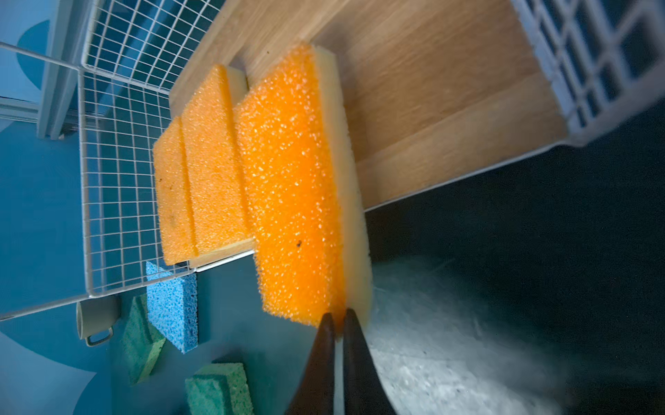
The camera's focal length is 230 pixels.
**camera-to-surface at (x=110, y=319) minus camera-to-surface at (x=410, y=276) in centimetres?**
~33.9 centimeters.

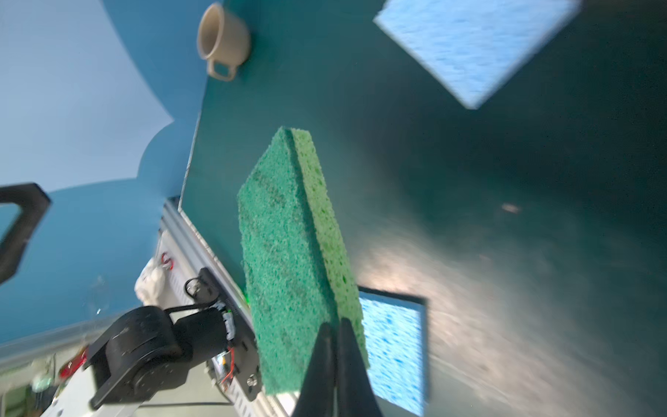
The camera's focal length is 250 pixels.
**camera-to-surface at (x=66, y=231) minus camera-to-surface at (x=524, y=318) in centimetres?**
~27.4 centimeters.

